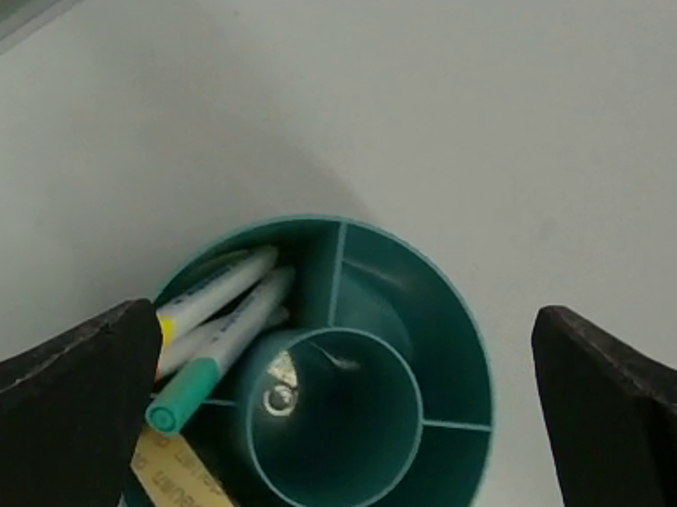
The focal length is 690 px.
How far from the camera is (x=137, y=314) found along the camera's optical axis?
0.144 meters

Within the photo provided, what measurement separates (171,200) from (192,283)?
86mm

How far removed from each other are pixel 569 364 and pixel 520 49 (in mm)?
337

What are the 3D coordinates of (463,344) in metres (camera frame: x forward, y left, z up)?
(0.291, -0.053, -0.038)

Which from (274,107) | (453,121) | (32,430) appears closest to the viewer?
(32,430)

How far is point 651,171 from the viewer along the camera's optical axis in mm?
436

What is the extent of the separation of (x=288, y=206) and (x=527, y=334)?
6.13 inches

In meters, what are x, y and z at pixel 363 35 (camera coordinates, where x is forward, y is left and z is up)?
(0.388, -0.015, 0.124)

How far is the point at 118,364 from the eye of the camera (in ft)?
0.436

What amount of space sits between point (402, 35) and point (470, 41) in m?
0.044

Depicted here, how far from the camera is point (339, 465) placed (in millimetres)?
275

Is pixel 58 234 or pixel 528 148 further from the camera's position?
pixel 528 148

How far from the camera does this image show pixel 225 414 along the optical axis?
0.257m

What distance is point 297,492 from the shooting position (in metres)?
0.243

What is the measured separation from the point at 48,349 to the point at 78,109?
0.824 ft

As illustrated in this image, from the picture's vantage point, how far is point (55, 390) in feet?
0.351

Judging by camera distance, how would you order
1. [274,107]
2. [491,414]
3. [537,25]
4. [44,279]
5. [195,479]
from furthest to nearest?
1. [537,25]
2. [274,107]
3. [44,279]
4. [491,414]
5. [195,479]

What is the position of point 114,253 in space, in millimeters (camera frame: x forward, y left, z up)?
(334, 107, 0)

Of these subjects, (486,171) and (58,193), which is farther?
(486,171)

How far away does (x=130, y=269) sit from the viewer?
33.6cm

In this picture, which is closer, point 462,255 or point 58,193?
point 58,193

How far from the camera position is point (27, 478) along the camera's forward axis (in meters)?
0.099

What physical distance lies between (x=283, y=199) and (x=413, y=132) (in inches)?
3.38
